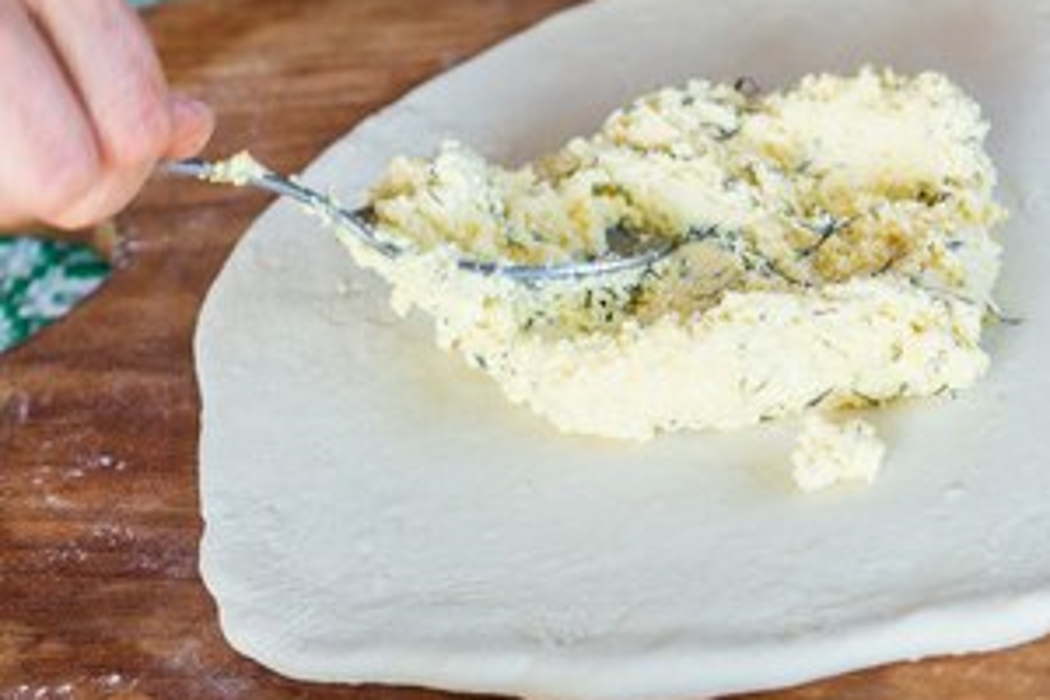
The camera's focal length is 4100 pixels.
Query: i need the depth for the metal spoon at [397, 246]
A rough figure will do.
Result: 103 centimeters
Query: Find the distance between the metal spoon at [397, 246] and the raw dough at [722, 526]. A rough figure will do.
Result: 11 centimeters
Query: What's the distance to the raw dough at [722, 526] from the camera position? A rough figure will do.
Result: 99 centimeters
